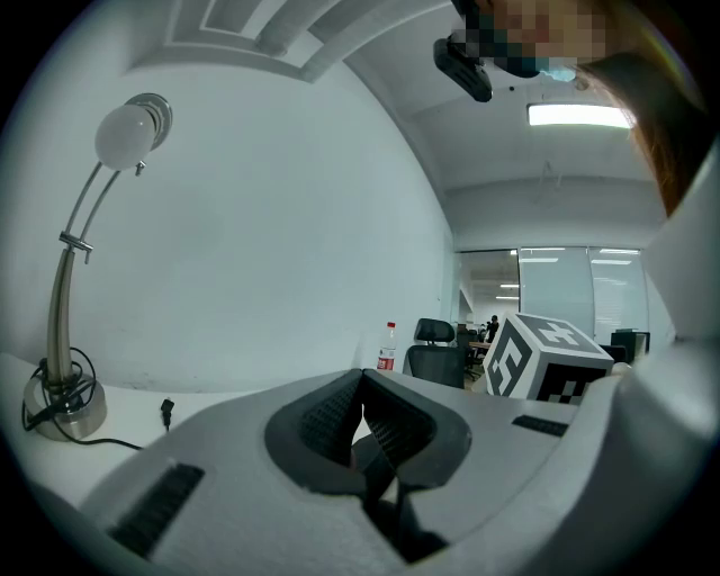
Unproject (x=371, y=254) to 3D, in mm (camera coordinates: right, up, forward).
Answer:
(48, 145, 745)

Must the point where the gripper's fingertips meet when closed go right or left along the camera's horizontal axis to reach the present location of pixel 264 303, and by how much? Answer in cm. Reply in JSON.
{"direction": "left", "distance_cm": 25.2}

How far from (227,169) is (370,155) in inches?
26.78

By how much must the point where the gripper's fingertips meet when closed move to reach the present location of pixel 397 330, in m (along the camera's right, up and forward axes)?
(0.204, -0.195, 0.847)

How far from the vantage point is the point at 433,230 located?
1.496m

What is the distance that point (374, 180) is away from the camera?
2.458ft

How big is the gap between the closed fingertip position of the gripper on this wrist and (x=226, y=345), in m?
0.391

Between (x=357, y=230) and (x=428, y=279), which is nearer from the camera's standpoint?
(x=357, y=230)

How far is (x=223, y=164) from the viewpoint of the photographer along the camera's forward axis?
0.943ft

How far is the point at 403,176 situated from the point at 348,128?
1.763 feet

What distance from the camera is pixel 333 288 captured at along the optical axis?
0.576 meters

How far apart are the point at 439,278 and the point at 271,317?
161.8 centimetres

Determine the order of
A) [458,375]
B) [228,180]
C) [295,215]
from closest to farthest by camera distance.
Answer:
[228,180] → [295,215] → [458,375]

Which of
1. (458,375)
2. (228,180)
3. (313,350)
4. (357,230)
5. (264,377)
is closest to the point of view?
(228,180)

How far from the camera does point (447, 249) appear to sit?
6.464ft

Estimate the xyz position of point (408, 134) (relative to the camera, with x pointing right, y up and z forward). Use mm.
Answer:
(531, 1703, 1475)

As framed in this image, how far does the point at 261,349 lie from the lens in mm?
388

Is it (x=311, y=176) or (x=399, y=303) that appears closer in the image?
(x=311, y=176)

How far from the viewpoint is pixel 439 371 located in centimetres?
108.7

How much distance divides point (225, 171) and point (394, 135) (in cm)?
114.6

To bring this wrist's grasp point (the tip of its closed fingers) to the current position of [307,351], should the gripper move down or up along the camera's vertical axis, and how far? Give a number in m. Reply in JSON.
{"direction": "down", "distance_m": 0.146}

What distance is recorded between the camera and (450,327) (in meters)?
1.256

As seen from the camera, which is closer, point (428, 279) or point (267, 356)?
point (267, 356)

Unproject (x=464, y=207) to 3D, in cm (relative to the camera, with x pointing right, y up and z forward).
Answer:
(171.0, 132.9, 242.5)

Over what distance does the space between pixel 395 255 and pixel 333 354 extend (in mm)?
602

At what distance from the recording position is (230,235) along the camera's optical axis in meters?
0.326

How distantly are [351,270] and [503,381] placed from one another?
23.03 inches
